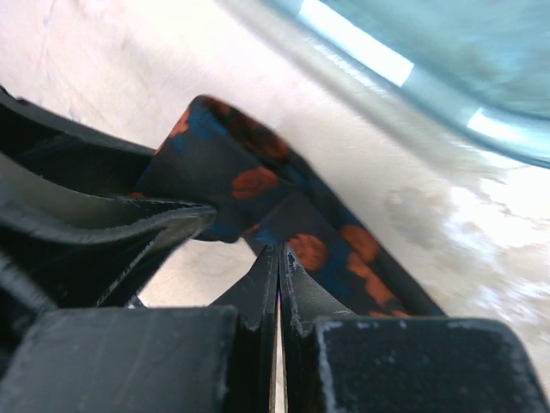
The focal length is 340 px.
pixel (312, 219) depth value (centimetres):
19.4
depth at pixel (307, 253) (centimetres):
19.5
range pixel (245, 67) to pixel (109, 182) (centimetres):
11.2
